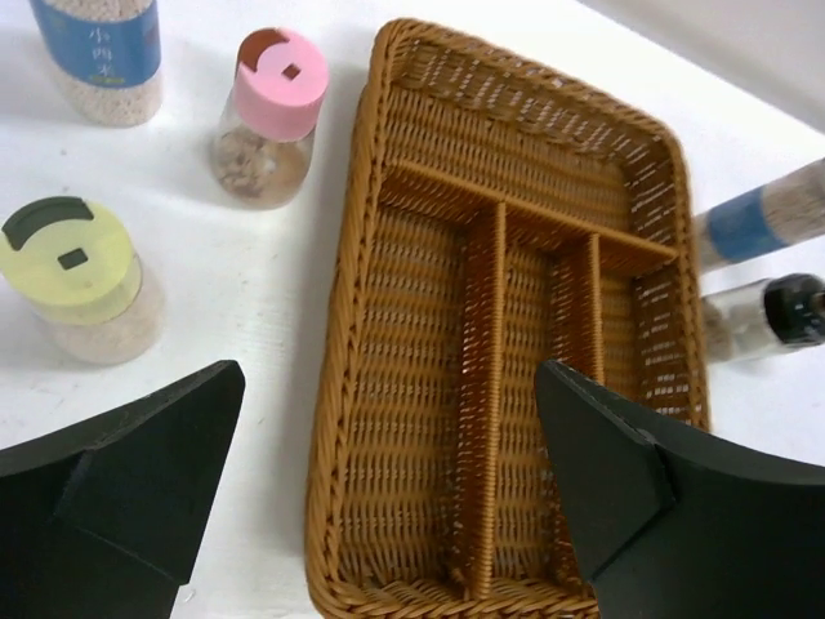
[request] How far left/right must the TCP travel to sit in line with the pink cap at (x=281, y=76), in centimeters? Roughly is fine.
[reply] left by 6 centimeters
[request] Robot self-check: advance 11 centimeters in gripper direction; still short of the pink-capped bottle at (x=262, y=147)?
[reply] yep
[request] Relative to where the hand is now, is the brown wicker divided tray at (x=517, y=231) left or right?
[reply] right
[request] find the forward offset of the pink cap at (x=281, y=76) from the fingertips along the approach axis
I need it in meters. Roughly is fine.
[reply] around 0.17 meters
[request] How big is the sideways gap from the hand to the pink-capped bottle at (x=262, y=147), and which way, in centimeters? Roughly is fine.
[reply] left by 8 centimeters
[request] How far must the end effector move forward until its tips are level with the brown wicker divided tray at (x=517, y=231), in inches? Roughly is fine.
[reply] around 8 inches
